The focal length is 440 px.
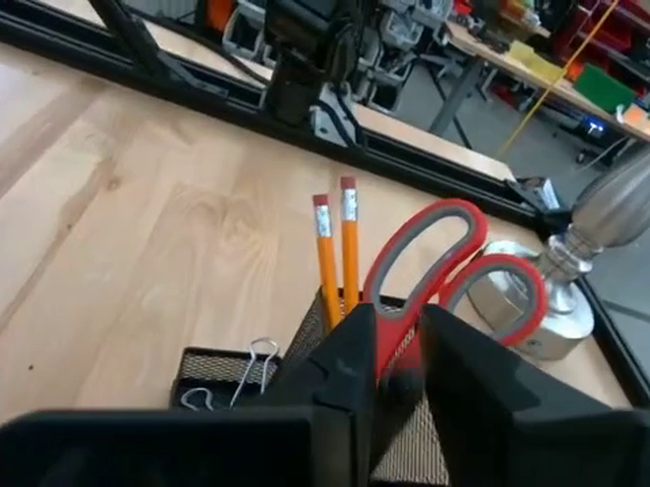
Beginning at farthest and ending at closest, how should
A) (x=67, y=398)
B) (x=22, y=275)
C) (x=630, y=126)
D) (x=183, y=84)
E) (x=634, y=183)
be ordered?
1. (x=630, y=126)
2. (x=183, y=84)
3. (x=634, y=183)
4. (x=22, y=275)
5. (x=67, y=398)

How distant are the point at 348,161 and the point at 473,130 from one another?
10.057 ft

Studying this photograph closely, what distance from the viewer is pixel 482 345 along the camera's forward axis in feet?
0.253

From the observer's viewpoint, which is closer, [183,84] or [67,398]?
[67,398]

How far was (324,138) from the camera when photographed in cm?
48.9

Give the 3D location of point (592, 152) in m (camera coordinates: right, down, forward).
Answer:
(2.539, -0.868, 3.963)

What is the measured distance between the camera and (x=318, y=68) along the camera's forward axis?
44.3 centimetres

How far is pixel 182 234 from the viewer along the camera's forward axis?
1.107 feet

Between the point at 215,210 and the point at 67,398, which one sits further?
the point at 215,210

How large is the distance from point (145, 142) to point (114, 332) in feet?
0.663

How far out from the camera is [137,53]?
1.426 feet

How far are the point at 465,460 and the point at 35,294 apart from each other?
0.884 feet

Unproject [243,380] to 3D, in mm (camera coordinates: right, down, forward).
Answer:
(-43, 73, 234)

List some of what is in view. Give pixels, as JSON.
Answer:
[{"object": "red-handled scissors", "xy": [440, 264]}]

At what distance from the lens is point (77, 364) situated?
0.243 metres

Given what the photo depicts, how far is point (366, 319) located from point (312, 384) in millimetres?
30

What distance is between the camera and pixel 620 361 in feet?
1.353

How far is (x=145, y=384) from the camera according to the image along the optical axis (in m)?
0.248
